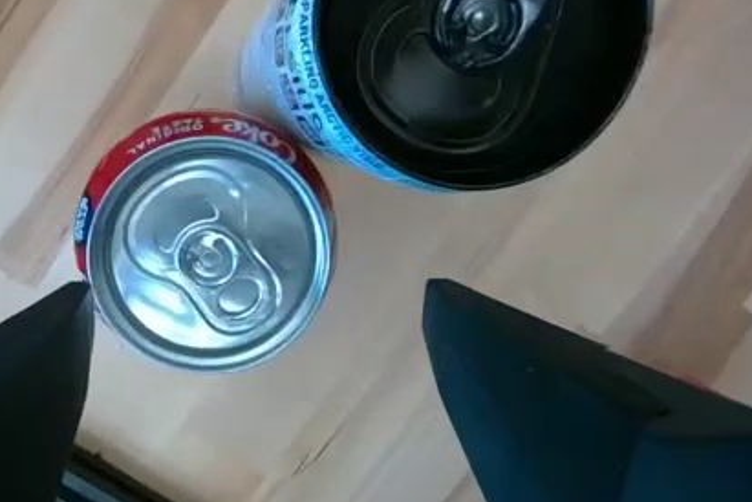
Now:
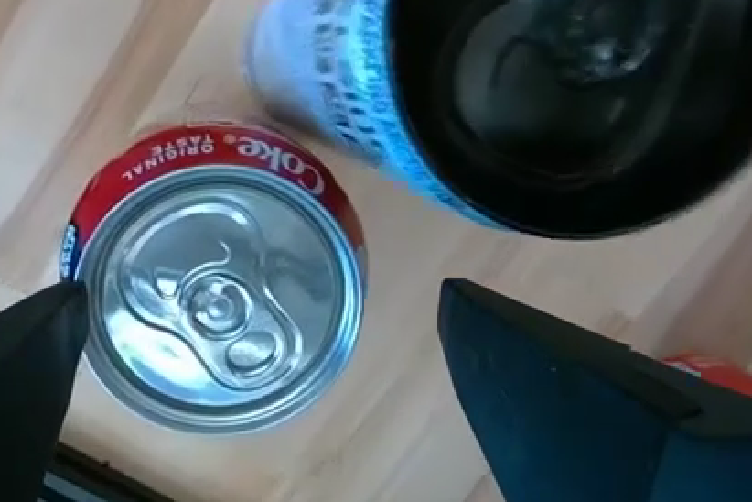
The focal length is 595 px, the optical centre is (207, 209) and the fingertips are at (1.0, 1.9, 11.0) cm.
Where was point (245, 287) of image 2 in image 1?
[232, 240]
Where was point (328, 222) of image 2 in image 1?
[300, 184]
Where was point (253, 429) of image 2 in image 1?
[241, 367]
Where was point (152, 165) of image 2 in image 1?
[152, 141]
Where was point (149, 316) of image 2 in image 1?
[150, 267]
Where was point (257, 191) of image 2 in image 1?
[240, 160]
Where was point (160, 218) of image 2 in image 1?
[159, 183]
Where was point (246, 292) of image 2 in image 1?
[232, 244]
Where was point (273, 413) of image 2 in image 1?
[258, 353]
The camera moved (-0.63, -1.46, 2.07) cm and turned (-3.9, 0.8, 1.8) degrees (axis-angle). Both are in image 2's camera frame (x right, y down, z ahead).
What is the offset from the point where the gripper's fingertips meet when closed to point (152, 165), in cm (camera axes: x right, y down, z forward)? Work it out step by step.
In image 1: (152, 141)
Lens distortion: small
With the camera's turn undone = (152, 141) rotated by (3.9, -0.8, -1.8) degrees = (140, 101)
Disparity in y = 101 - 165 = -64 px
Pixels from centre = 101 - 209 = -108 px
Depth = (focal length * move down - pixels from centre * move ahead) / disparity = (595 * (-1.46) - (-108) * 2.07) / (-64) = (-868.7 - (-223.56)) / (-64) = -645.14 / (-64) = 10.1 cm
Right of the camera = (x - centre x) * depth / focal length = (152 - 207) * 10.1 / 595 = -0.9 cm
Down from the camera = (y - centre y) * depth / focal length = (165 - 209) * 10.1 / 595 = -0.7 cm
Offset = (right, down, depth) - fingertips = (-0.9, -0.7, 10.1) - (1.0, 1.9, 11.0) = (-1.9, -2.6, -0.9) cm
Between the fingers? no
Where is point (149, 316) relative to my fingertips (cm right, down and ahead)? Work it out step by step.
In image 1: (150, 267)
Lens distortion: small
With the camera's turn undone = (150, 267) rotated by (3.9, -0.8, -1.8) degrees = (143, 228)
Disparity in y = 228 - 316 = -88 px
Pixels from centre = 228 - 209 = 19 px
Depth = (focal length * move down - pixels from centre * move ahead) / disparity = (595 * (-1.46) - 19 * 2.07) / (-88) = (-868.7 - 39.33) / (-88) = -908.03 / (-88) = 10.3 cm
Right of the camera = (x - centre x) * depth / focal length = (149 - 207) * 10.3 / 595 = -1.0 cm
Down from the camera = (y - centre y) * depth / focal length = (316 - 209) * 10.3 / 595 = 1.9 cm
Offset = (right, down, depth) - fingertips = (-1.0, 1.9, 10.3) - (1.0, 1.9, 11.0) = (-2.0, 0.0, -0.7) cm
Between the fingers? maybe
